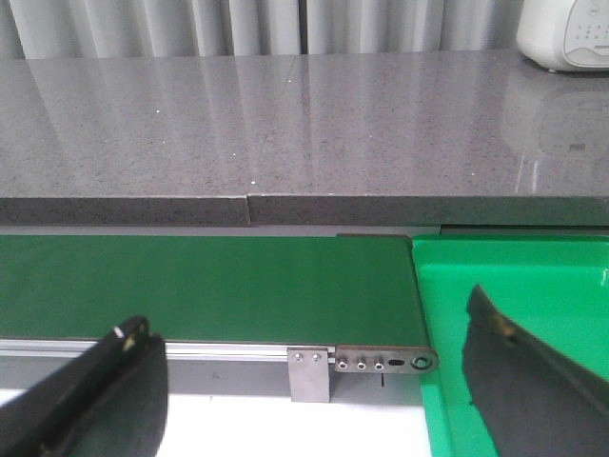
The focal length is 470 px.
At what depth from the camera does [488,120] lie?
69.4 centimetres

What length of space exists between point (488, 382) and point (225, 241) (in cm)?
41.6

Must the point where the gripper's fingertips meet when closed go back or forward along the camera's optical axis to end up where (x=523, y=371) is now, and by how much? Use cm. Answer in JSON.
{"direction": "back", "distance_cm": 2.9}

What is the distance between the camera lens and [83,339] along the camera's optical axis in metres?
0.40

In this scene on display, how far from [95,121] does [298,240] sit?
459mm

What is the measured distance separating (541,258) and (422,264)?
0.13 m

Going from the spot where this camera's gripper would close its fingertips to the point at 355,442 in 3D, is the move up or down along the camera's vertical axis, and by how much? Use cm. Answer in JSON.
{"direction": "down", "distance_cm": 15.1}

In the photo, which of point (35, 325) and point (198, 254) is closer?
point (35, 325)

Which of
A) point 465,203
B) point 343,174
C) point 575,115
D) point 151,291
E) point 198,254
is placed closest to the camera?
point 151,291

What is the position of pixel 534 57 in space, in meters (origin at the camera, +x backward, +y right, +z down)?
(-0.880, 0.433, -0.297)

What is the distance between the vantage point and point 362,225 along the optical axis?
54.5cm

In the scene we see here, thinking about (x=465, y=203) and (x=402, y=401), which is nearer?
(x=402, y=401)

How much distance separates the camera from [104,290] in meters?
0.45

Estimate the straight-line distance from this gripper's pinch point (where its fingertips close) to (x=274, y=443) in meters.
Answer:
0.31

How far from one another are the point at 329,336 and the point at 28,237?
363mm

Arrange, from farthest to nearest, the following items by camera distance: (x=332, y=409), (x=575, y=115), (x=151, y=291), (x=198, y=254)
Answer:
(x=575, y=115), (x=198, y=254), (x=151, y=291), (x=332, y=409)

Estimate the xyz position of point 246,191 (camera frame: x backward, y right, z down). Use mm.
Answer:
(-543, -63, -30)

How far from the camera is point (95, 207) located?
0.56 m

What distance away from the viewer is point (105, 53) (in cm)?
112.2

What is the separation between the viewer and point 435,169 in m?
0.57

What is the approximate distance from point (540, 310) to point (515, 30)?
77.9cm

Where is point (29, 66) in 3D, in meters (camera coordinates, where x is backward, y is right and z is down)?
(-1.074, -0.619, -0.343)

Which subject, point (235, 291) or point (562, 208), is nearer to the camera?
point (235, 291)

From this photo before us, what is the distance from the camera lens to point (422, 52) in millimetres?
1048

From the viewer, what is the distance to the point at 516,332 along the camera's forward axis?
9.6 centimetres

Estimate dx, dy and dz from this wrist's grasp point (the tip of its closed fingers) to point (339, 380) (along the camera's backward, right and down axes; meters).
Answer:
(-0.318, 0.032, 0.118)

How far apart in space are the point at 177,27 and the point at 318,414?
38.16 inches
